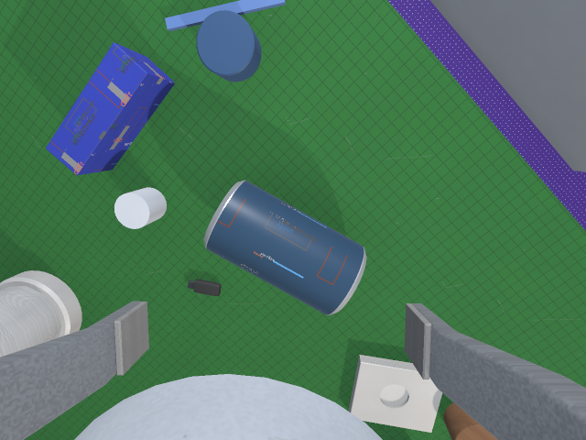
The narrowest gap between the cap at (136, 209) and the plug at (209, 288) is 67 millimeters.
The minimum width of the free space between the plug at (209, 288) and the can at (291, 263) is 50 millimeters.
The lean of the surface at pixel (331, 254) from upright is 48 deg.
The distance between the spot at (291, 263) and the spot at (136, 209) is 146 millimeters.
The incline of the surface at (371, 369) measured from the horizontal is 1 deg.
